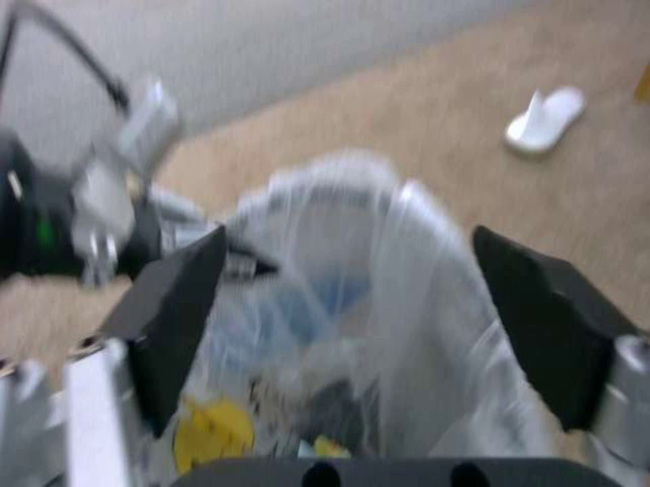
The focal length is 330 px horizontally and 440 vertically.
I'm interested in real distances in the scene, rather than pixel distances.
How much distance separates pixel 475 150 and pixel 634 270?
1.282ft

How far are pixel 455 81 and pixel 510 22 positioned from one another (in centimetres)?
46.2

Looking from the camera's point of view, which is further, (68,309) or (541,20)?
(541,20)

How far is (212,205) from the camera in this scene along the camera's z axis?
87.3cm

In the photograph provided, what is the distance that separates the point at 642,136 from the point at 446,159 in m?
0.483

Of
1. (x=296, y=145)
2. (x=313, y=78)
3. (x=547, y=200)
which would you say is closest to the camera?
(x=547, y=200)

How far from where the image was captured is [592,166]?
0.772m

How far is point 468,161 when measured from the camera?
84.4cm

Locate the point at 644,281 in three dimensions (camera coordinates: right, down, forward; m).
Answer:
(0.582, 0.053, 0.585)

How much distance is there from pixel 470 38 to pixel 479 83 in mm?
305

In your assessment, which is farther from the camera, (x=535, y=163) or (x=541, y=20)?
(x=541, y=20)

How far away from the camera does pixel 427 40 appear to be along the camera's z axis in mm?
1339

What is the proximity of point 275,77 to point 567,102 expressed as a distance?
917 millimetres

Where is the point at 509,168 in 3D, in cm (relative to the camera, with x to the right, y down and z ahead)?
(46.0, -14.0, 80.6)

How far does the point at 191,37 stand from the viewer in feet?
3.841

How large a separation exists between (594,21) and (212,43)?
4.704ft

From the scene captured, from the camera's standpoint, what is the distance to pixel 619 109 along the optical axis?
0.883 m

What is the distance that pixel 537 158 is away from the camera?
814 millimetres

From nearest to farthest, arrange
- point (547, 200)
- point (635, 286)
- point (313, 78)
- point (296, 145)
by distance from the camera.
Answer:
point (635, 286), point (547, 200), point (296, 145), point (313, 78)

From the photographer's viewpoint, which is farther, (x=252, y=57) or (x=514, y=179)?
(x=252, y=57)

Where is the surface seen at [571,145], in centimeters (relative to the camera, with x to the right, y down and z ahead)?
(63.2, -18.8, 82.3)

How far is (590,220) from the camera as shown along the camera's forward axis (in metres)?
0.680

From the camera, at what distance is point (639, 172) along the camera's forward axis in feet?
2.430
